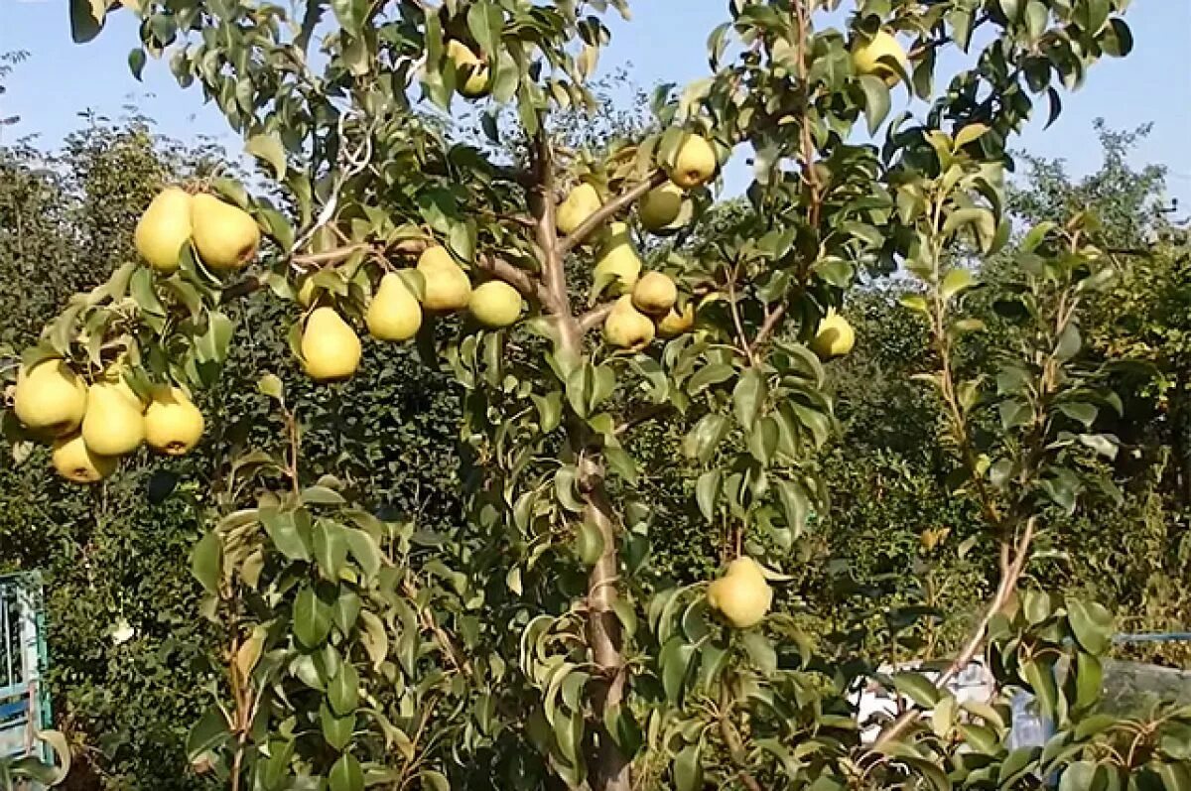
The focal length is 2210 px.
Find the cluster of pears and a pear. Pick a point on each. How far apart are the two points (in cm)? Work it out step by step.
Cluster of pears: at (400, 313), depth ≈ 239.1 cm
Pear: at (165, 229), depth ≈ 229.3 cm
Gap in the image plane ≈ 25.0 cm
Depth gap = 239.1 − 229.3 = 9.8 cm
Distance = √(gap in the image plane² + depth gap²) = √(25.0² + 9.8²) = 26.9 cm
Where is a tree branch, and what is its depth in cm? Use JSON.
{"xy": [609, 211], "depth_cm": 268.5}
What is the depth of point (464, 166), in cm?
271.3
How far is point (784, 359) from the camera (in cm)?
247.6
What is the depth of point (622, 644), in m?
2.697
